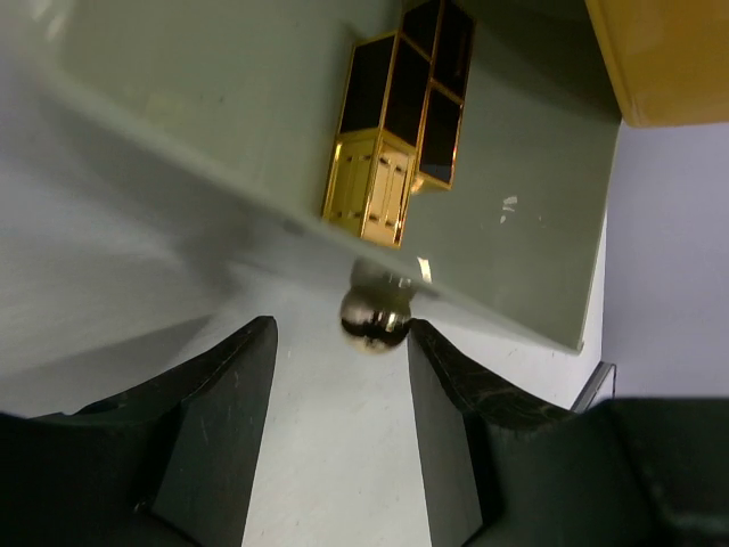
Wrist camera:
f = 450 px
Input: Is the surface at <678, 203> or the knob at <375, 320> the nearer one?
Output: The knob at <375, 320>
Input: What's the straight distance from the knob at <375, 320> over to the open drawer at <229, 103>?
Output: 0.091 m
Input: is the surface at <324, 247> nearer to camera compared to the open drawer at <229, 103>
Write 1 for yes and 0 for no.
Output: 0
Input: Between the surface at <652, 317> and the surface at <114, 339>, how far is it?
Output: 0.762 m
